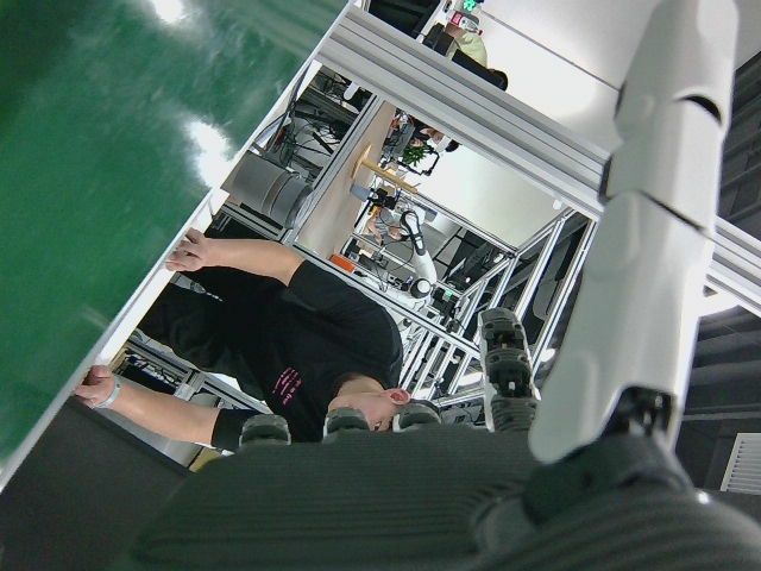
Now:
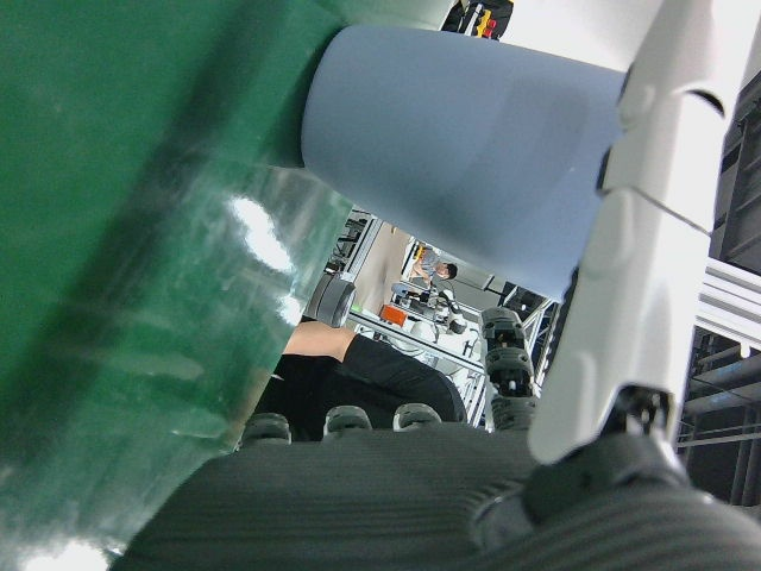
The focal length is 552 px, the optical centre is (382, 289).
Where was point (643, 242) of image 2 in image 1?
moved
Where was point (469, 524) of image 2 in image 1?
on the gripper
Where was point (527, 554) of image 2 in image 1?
on the gripper
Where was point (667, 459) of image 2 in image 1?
on the gripper
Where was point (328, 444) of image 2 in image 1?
on the gripper
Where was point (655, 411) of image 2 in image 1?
on the gripper
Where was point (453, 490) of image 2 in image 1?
on the gripper
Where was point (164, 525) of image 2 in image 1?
on the gripper
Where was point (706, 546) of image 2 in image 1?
on the gripper
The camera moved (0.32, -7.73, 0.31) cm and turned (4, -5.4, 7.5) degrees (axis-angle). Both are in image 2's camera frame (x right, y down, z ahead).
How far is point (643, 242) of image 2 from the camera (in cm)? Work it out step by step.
Match in image 1: it moved, so can't triangulate
Estimated depth: about 7.5 cm
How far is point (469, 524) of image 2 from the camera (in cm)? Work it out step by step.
Match in image 1: it moves with the camera, so can't triangulate
Estimated depth: about 7.6 cm
